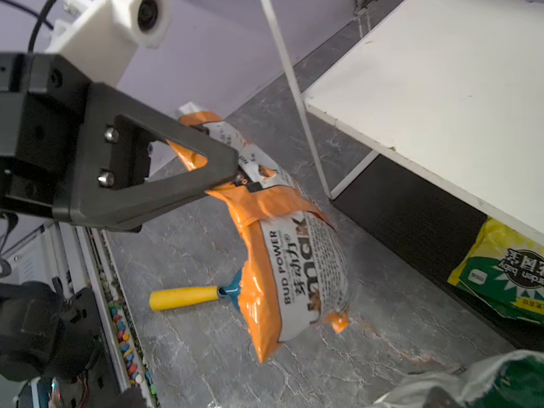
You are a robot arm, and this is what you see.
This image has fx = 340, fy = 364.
Input: How far is the point at column 103, row 252 away from the point at column 399, row 203? Measure in metres. Return JSON.
Output: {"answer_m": 0.462}
Input: Next: depth of the point at column 26, row 300 minus depth of the point at column 41, row 142. Measure in metres. Return JSON.
Output: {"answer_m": 0.222}
Input: which one is more distant the point at column 103, row 252 or the point at column 359, row 51
Return JSON.
Output: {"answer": "point at column 103, row 252"}
Input: What's the depth of the point at column 399, row 203 in this frame? Measure in metres. Return JSON.
Output: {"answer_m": 0.423}
Input: the depth at the point at column 130, row 255? Measure in metres. Return JSON.
Output: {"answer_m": 0.545}
